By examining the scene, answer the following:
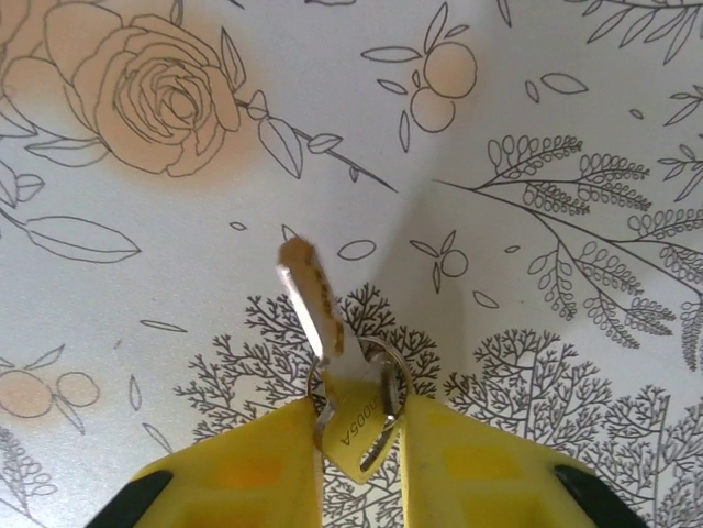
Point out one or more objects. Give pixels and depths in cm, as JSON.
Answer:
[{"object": "silver key", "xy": [312, 303], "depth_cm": 8.2}]

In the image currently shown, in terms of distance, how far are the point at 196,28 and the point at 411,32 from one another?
0.038 meters

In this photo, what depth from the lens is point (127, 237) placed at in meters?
0.082

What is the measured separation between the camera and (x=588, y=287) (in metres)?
0.091

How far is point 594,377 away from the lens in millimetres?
97

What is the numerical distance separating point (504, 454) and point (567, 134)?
6.0 centimetres

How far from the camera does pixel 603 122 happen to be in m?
0.083

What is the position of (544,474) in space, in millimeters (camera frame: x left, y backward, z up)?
(-28, -62, -31)

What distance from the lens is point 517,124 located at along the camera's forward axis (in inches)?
3.21

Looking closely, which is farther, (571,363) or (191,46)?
(571,363)

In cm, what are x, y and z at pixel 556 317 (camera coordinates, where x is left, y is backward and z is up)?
(-4.4, -9.2, -1.1)

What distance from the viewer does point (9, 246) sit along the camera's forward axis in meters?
0.080

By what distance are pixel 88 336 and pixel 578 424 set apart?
110 millimetres

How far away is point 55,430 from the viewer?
0.091m

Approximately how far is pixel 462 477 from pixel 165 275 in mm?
65

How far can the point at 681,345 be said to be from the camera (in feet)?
0.317

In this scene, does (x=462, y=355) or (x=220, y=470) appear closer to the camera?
(x=220, y=470)
